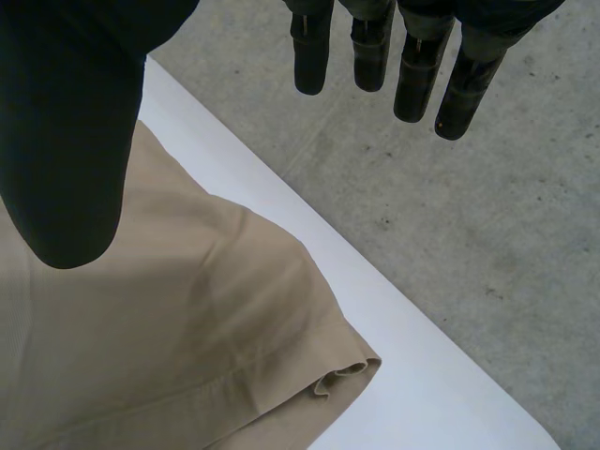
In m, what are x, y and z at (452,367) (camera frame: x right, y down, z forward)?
(0.229, 0.214, 0.541)

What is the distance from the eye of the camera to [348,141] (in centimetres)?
67.1

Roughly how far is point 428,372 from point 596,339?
0.30 metres

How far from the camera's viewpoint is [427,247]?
0.64 meters

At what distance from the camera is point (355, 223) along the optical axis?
68.4 cm

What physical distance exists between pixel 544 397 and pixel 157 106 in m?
0.80

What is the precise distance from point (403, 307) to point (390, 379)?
8.87 inches

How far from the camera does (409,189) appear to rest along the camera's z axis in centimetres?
64.0

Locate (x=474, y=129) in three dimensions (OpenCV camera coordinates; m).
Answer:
(0.286, -0.148, 0.589)

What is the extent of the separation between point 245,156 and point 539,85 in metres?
0.49

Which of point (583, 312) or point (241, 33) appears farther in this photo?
point (241, 33)

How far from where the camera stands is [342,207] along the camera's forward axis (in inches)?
27.18

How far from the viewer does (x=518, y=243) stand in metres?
0.58

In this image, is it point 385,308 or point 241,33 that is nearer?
point 385,308

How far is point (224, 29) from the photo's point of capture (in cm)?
74.4

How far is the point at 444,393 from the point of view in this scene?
0.45 metres

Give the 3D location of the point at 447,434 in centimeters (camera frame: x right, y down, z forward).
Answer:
(15.8, 22.3, 38.3)

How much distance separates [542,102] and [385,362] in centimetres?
45.1

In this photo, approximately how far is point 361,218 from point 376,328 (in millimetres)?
249

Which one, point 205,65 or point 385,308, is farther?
point 205,65

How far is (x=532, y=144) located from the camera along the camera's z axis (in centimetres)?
56.0
